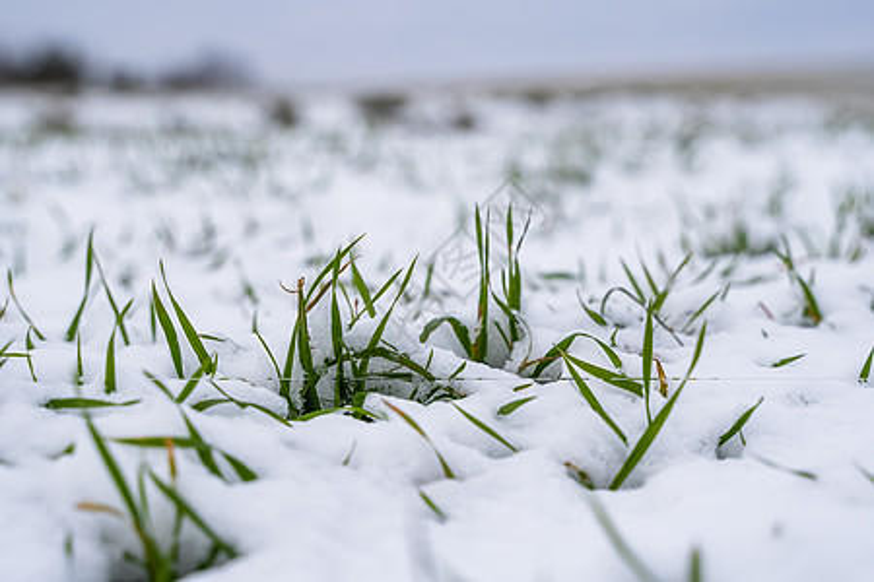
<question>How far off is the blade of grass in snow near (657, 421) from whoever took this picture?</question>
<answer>Around 38.0 centimeters</answer>
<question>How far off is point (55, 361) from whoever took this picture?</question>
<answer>Around 44.5 centimeters</answer>
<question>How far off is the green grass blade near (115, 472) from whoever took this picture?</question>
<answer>Around 31.6 centimeters</answer>
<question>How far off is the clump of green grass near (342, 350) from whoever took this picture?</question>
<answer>Around 45.8 centimeters</answer>
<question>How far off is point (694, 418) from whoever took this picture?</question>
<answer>Around 40.8 centimeters</answer>
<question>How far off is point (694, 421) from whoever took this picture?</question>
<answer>Around 40.5 centimeters</answer>
